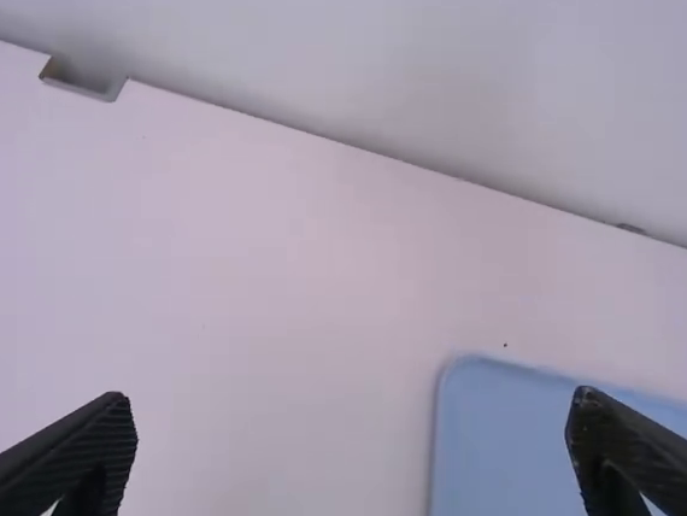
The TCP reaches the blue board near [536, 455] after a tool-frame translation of 14.7 centimeters to the right, 23.6 centimeters down and 18.8 centimeters forward.
